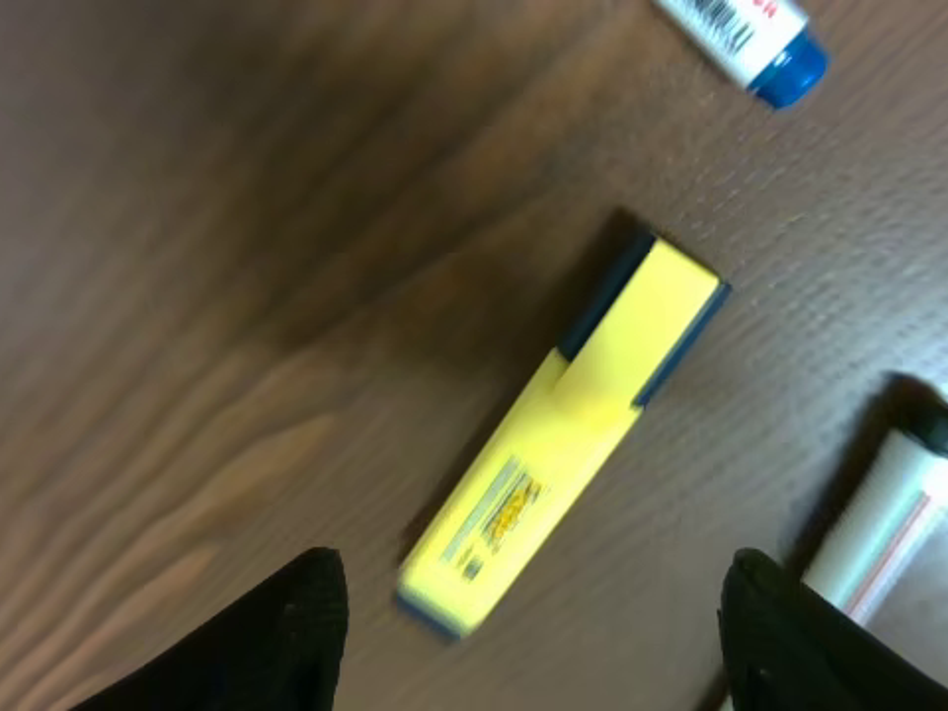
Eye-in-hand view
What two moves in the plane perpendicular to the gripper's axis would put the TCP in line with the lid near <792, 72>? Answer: right 2.0 in, then up 2.7 in
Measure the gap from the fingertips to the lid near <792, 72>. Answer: 4.1 in
